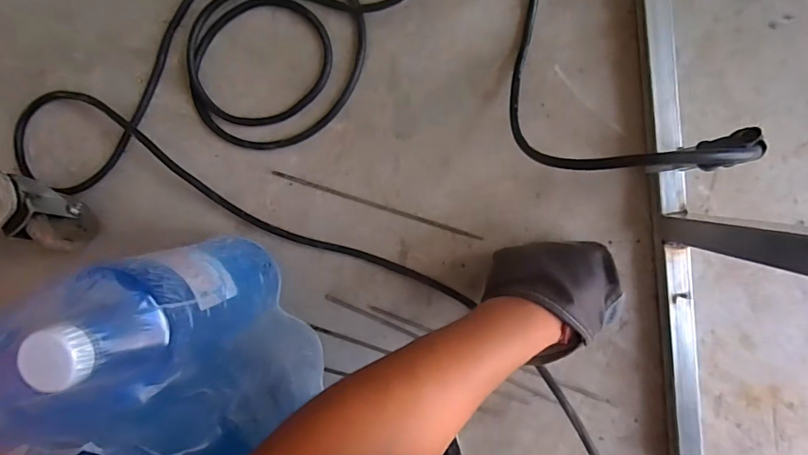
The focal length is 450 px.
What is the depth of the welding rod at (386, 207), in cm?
50.7
